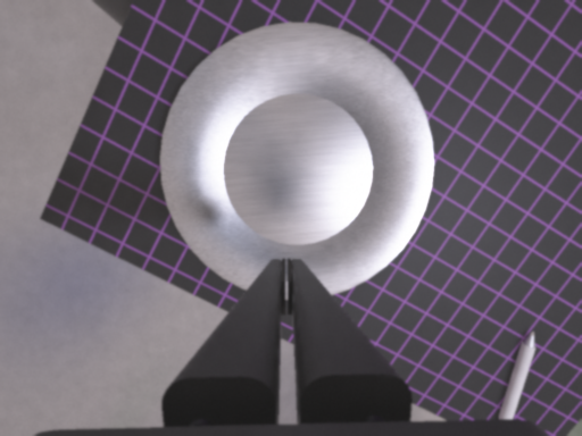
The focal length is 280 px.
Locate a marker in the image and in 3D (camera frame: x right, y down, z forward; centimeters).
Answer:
[517, 377], at (26.7, 18.8, 33.4)

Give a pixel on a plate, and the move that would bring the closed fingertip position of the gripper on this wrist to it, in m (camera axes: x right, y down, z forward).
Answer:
[297,156], offset (0.009, -0.095, 0.117)

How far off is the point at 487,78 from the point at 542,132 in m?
0.08

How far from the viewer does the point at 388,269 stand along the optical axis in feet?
1.03

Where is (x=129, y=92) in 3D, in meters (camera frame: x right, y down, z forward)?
(-0.156, -0.121, 0.273)

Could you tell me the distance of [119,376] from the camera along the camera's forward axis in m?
1.39

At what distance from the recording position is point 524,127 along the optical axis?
0.29 m

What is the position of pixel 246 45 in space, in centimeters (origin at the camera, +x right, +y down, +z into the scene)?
(-4.0, -15.4, 25.3)

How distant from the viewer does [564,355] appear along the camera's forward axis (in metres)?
0.34

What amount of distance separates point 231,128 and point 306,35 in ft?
0.35

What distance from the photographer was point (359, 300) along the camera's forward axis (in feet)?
1.05

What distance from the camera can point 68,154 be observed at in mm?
282

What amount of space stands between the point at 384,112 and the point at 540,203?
0.661ft

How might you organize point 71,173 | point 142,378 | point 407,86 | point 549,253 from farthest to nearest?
point 142,378, point 549,253, point 71,173, point 407,86

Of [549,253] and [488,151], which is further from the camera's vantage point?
[549,253]

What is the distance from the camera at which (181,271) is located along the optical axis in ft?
1.01

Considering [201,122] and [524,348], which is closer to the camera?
[201,122]

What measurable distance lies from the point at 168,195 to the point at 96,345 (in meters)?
1.49

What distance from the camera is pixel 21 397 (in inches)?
54.80
